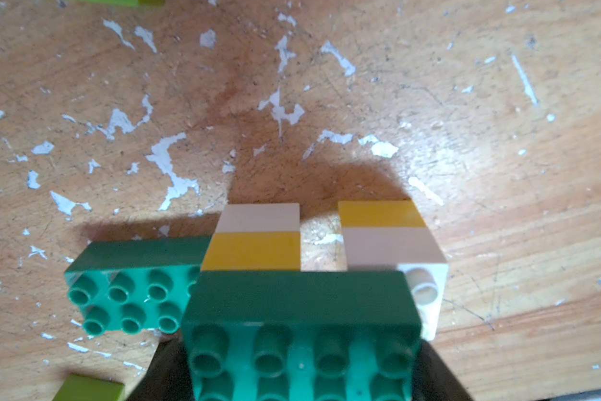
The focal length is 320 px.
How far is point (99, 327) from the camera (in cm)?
14.0
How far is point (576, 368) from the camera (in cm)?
17.5
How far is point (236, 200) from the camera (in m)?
0.137
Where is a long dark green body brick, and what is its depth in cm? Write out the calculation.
Pixel: (293, 338)
Endpoints: (186, 344), (418, 344)
Apparent size = 418 - 186 = 232 px
Actual size ≈ 6.1 cm
Depth = focal length · actual size / apparent size = 320 · 6.1 / 232 = 8.4 cm
